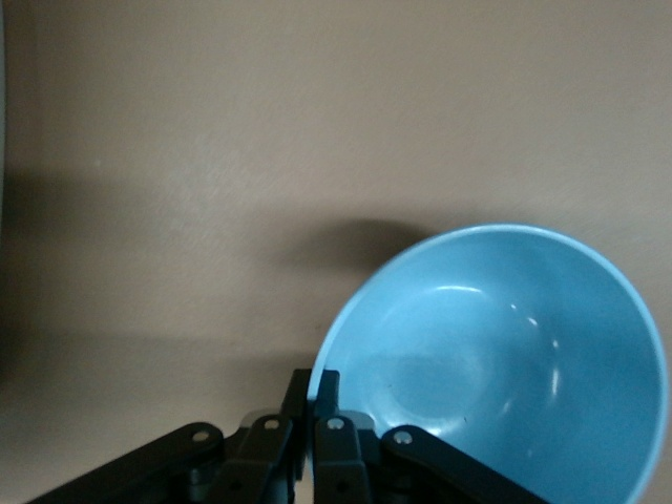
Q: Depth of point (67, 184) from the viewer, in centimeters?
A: about 17.7 centimeters
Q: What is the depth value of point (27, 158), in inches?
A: about 6.9 inches
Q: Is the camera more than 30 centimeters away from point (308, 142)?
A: no
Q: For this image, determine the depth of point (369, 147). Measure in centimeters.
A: about 18.3 centimeters
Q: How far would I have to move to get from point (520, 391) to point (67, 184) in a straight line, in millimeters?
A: about 221 millimeters
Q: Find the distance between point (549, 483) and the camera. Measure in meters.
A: about 0.161 meters
